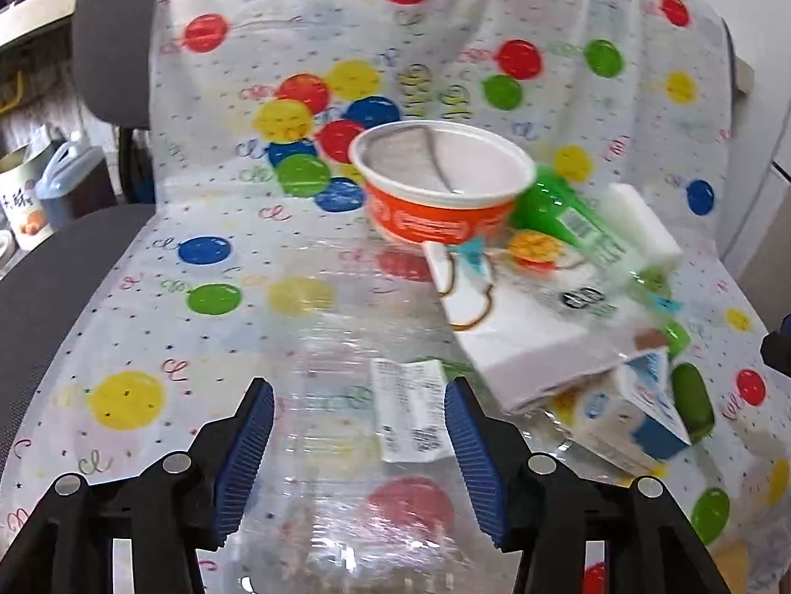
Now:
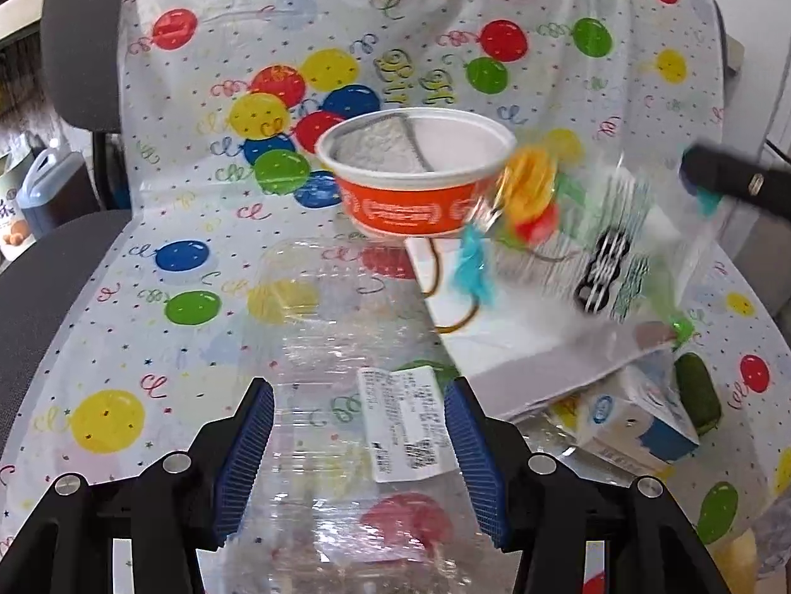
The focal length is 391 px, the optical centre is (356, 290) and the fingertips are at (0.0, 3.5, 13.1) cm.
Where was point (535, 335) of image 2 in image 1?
[543, 335]
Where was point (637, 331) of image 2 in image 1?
[636, 336]
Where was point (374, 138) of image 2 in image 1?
[397, 149]
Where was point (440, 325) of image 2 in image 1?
[454, 323]
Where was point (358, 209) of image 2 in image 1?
[388, 218]
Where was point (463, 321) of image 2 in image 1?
[476, 320]
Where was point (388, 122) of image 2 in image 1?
[411, 133]
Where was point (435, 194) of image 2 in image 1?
[462, 213]
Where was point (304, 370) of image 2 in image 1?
[320, 359]
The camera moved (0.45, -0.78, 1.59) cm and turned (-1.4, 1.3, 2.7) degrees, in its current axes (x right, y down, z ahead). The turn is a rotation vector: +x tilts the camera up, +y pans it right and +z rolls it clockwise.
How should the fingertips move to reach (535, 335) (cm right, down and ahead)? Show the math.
In image 1: (543, 335)
Lens distortion: large, but it has little effect on this depth
Without the rotation = (543, 335) rotated by (1.4, -1.3, -2.7) degrees = (533, 316)
Parallax in y = 316 - 335 = -19 px
Pixels from centre = 316 - 290 = 26 px
Depth = (focal length * move down - pixels from centre * move ahead) / parallax = (391 * (-0.78) - 26 * 1.59) / (-19) = (-304.98 - 41.34) / (-19) = -346.32 / (-19) = 18.2 cm
Right of the camera: about 9.0 cm
Down from the camera: about 2.3 cm
Offset = (right, down, depth) - fingertips = (9.0, 2.3, 18.2) - (0.0, 3.5, 13.1) = (9.0, -1.2, 5.1) cm
Would the fingertips close on that exact spot? no
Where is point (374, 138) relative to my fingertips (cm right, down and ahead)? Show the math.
In image 1: (397, 149)
Lens distortion: small
Without the rotation = (397, 149) rotated by (1.4, -1.3, -2.7) degrees = (381, 137)
Parallax in x = 381 - 374 = 7 px, too small to triangulate
Depth: about 31.1 cm
Right of the camera: about 1.5 cm
Down from the camera: about -12.7 cm
Offset = (right, down, depth) - fingertips = (1.5, -12.7, 31.1) - (0.0, 3.5, 13.1) = (1.5, -16.2, 18.0) cm
Would the fingertips close on that exact spot? no
